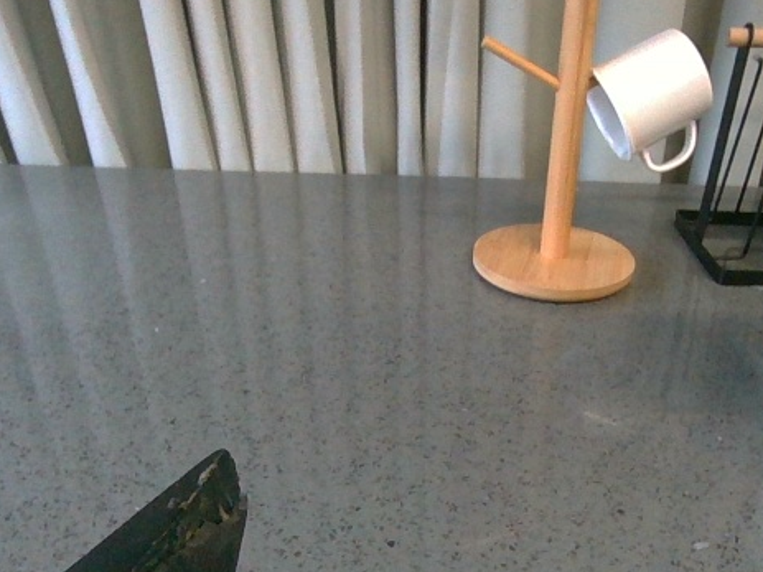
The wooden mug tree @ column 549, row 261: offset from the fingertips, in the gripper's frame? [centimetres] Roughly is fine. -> Right: 7 centimetres, down: 15 centimetres and forward: 39 centimetres
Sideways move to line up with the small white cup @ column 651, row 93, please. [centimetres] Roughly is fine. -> Right: 13 centimetres
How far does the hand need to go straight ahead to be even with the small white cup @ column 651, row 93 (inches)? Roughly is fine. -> ~15 inches
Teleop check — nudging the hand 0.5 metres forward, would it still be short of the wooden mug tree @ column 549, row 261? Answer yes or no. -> No
